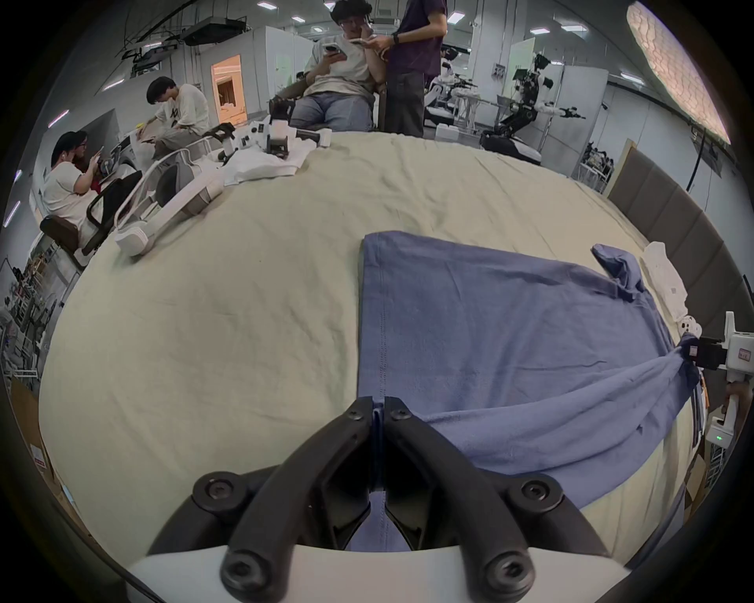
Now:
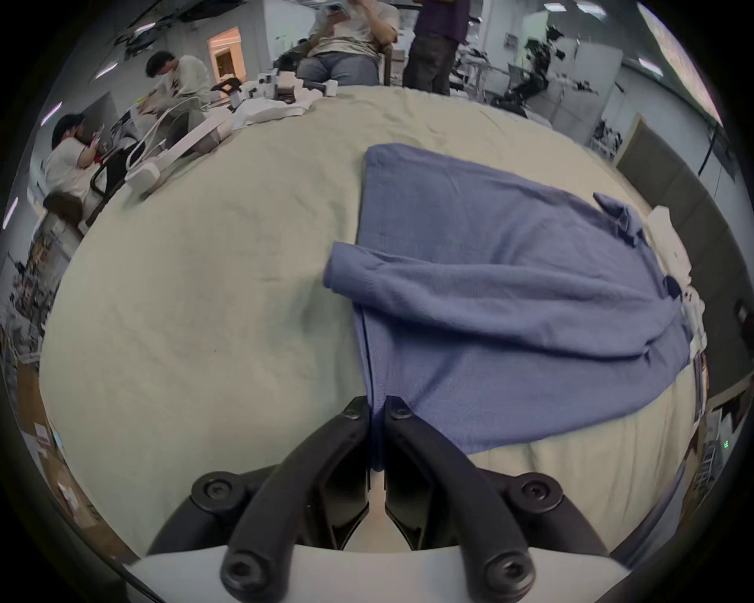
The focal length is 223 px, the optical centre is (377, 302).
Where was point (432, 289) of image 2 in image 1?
hidden
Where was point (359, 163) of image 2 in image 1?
[356, 258]
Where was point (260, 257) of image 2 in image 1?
[260, 389]
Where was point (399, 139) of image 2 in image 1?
[397, 217]
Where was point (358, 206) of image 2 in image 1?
[356, 327]
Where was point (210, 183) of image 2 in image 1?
[198, 266]
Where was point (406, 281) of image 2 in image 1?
hidden
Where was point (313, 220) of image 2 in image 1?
[309, 345]
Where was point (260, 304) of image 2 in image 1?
[267, 443]
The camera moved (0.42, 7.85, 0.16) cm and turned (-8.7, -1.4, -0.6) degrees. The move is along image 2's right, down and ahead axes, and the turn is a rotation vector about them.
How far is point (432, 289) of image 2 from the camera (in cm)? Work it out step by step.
In image 1: hidden, so can't triangulate
Depth by eye: about 12.7 cm
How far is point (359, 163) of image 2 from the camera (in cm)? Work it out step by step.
In image 1: (356, 258)
Lens distortion: too large to triangulate
Depth by eye: about 22.5 cm
